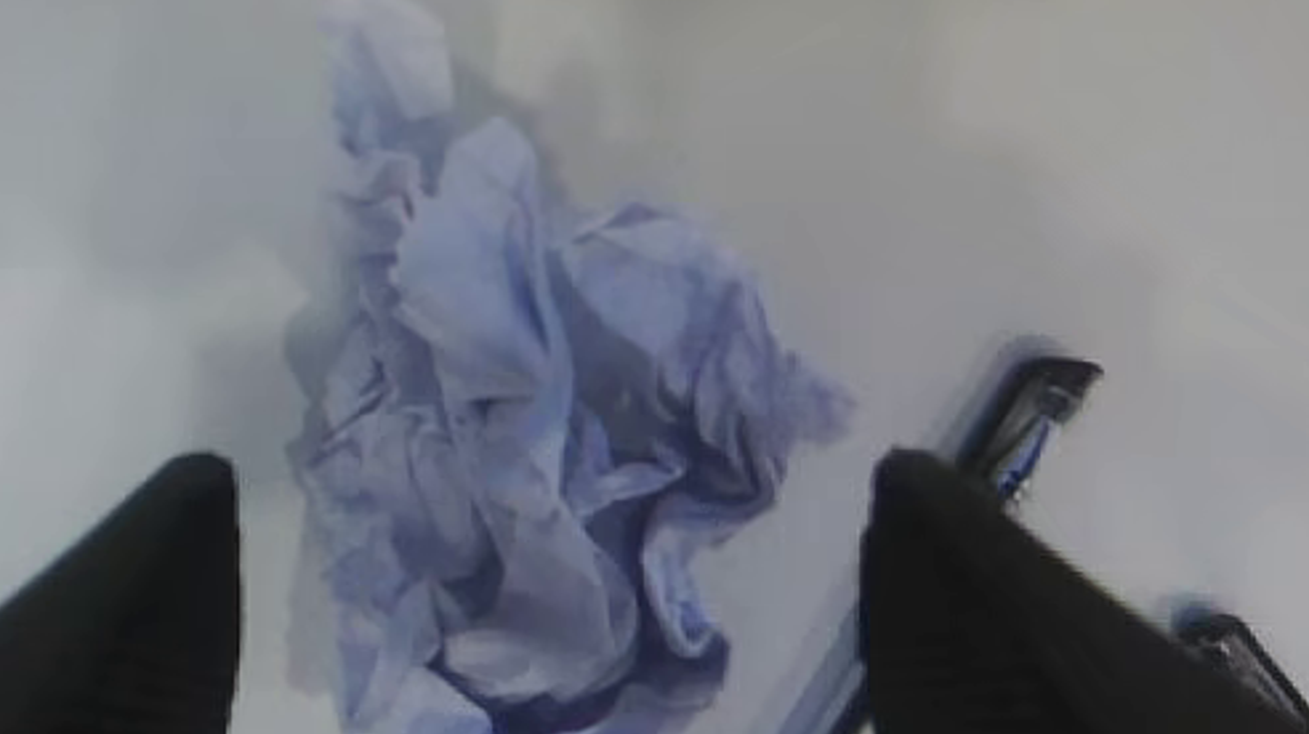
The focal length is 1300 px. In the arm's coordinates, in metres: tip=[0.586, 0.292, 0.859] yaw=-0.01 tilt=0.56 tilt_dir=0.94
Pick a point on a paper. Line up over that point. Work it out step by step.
Paper: at (544, 514)
Where the gripper would land: (371, 454)
Error right in the picture ≈ 0.010 m
Error up in the picture ≈ -0.003 m
Picture right, in the arm's axes = (cos(yaw), sin(yaw)) = (cos(-0.01), sin(-0.01)) = (1.000, -0.010)
Picture up, in the arm's axes = (-sin(yaw), cos(yaw)) = (0.010, 1.000)
Move = error right × picture right + error up × picture up = 0.010 × (1.000, -0.010) + (-0.003) × (0.010, 1.000) = (0.010, -0.003) m
Target = tip + move = (0.586, 0.292) + (0.010, -0.003) = (0.596, 0.289) m
Length of the move = √(0.010² + (-0.003)²) = 0.010 m
Lined up to begin with (within 0.02 m)? 0.010 < 0.02, so yes
